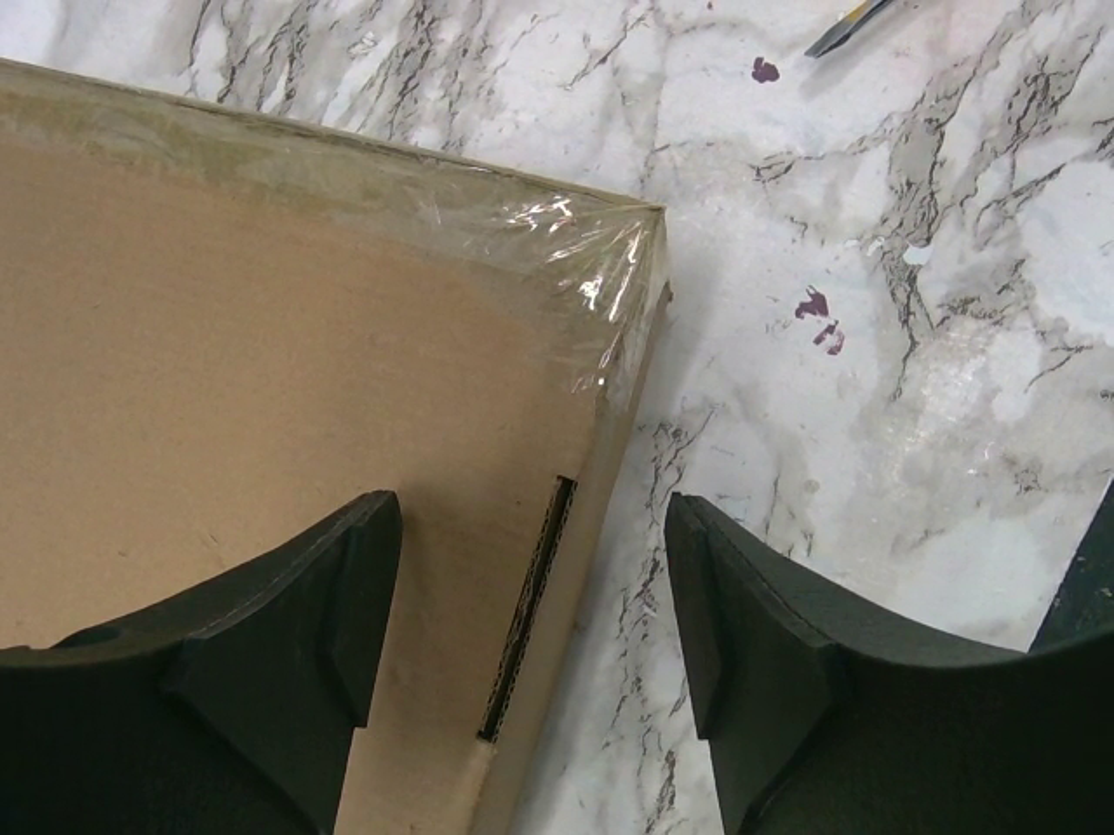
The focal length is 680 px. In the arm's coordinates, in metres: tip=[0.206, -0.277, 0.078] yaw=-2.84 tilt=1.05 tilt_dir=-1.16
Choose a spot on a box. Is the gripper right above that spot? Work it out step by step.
Box: at (268, 320)
Going straight down, the gripper lands at: (532, 512)
Error right in the image ≈ -0.066 m
Error up in the image ≈ 0.047 m
Image right, in the arm's axes = (cos(yaw), sin(yaw)) = (cos(-2.84), sin(-2.84)) = (-0.955, -0.297)
Image up, in the arm's axes = (-sin(yaw), cos(yaw)) = (0.297, -0.955)
Move = error right × image right + error up × image up = -0.066 × (-0.955, -0.297) + 0.047 × (0.297, -0.955) = (0.077, -0.025) m
New position = tip + move = (0.206, -0.277) + (0.077, -0.025) = (0.283, -0.302) m
Distance to move = √(0.077² + (-0.025)²) = 0.081 m
Lined up (within 0.02 m)? 0.081 ≥ 0.02, so no
